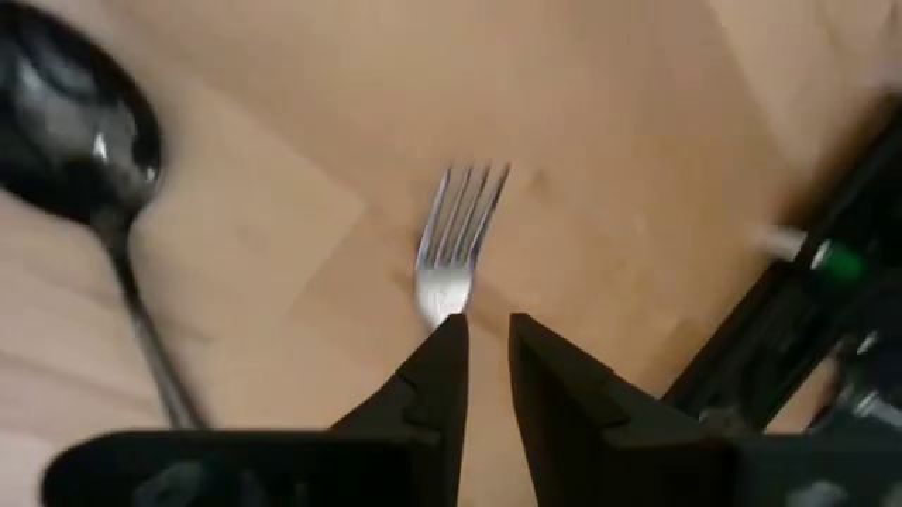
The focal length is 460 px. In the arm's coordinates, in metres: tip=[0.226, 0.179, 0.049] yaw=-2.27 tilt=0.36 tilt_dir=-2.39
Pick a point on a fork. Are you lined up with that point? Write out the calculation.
Fork: at (454, 247)
Where the gripper would land: (409, 230)
Gap right in the picture ≈ 0.018 m
Gap up in the picture ≈ -0.010 m
Picture right, in the arm's axes = (cos(yaw), sin(yaw)) = (cos(-2.27), sin(-2.27)) = (-0.644, -0.765)
Picture up, in the arm's axes = (-sin(yaw), cos(yaw)) = (0.765, -0.644)
Move = gap right × picture right + gap up × picture up = 0.018 × (-0.644, -0.765) + (-0.010) × (0.765, -0.644) = (-0.019, -0.007) m
Goal = tip + move = (0.226, 0.179) + (-0.019, -0.007) = (0.207, 0.172) m
Distance to move = √((-0.019)² + (-0.007)²) = 0.02025 m
Lined up (within 0.02 m)? 0.02025 ≥ 0.02, so no
